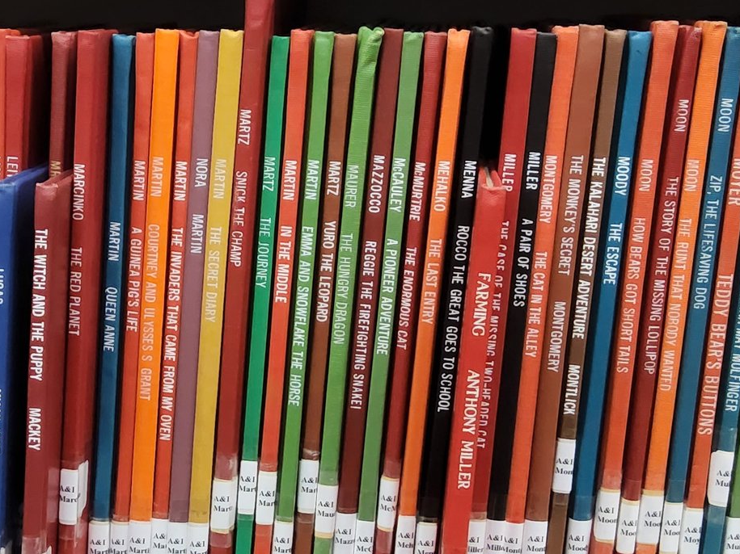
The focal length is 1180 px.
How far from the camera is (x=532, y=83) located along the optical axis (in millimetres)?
751

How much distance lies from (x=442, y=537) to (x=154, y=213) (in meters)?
0.28

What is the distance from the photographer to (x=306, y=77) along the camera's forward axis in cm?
75

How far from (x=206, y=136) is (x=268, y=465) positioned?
0.22 meters

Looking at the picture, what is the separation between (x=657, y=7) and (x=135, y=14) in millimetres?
458

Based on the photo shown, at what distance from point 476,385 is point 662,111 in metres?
0.21

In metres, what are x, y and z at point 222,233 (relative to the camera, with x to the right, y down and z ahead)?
(-0.10, -0.03, 0.76)

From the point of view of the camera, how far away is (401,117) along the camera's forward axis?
75cm

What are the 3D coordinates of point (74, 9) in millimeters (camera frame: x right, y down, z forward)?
(-262, -236, 1044)

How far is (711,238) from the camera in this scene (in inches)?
30.8

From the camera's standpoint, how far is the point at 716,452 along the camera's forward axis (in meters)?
0.80

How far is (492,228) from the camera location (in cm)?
70

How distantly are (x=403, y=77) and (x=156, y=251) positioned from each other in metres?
0.19

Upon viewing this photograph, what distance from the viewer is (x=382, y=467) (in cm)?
79

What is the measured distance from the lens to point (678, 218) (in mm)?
776

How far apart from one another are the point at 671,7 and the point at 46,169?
1.93 ft

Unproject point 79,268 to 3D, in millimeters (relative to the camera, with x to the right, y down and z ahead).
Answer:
(-186, -5, 746)

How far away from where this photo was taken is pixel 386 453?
79cm
